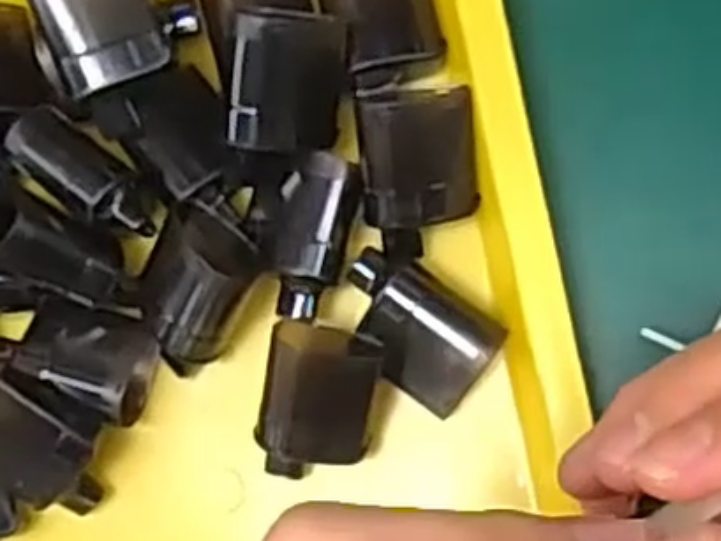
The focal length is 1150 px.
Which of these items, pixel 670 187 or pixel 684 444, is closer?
pixel 684 444

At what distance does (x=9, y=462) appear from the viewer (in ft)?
1.32

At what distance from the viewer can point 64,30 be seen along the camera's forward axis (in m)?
0.39

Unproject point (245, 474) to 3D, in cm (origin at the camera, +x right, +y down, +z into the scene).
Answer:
(-4.0, 7.2, 40.0)

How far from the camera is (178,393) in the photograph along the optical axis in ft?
1.36

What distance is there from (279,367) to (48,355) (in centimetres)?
8.8

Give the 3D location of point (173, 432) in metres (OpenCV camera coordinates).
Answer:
(-0.067, 0.059, 0.415)

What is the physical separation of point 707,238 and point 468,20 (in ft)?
0.36

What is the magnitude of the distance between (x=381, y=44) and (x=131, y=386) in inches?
5.63

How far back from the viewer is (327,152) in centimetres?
39.0

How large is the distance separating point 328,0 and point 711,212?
14.7cm

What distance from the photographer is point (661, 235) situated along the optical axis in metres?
0.39

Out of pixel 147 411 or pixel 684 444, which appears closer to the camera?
pixel 684 444

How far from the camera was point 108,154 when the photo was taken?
0.41 meters

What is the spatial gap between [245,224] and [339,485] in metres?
0.10

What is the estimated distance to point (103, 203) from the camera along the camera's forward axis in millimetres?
387

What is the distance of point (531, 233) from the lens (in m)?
0.36

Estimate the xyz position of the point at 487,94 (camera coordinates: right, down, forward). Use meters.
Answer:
(0.041, -0.056, 0.374)

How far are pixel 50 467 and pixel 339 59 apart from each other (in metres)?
0.17

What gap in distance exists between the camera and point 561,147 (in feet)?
1.32
